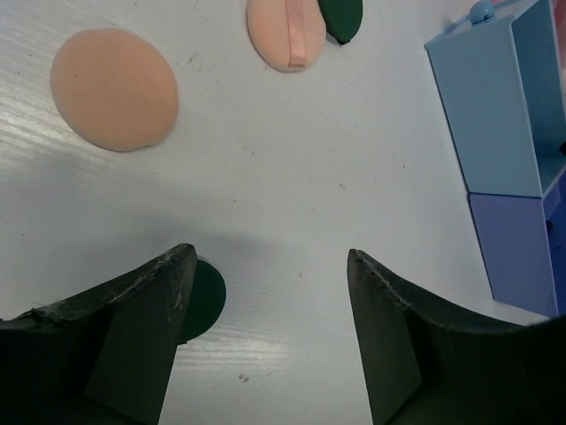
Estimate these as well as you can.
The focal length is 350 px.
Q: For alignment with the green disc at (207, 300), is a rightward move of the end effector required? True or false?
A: false
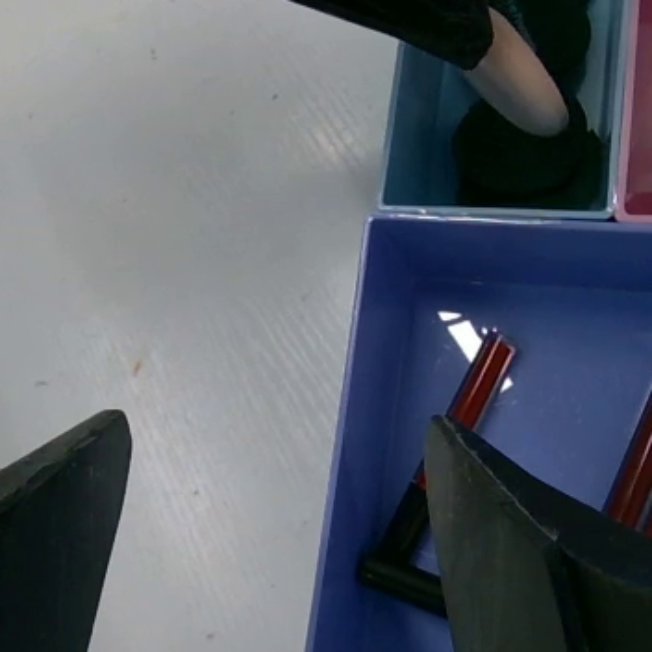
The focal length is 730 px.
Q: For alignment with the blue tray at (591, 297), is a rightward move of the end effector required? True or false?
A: true
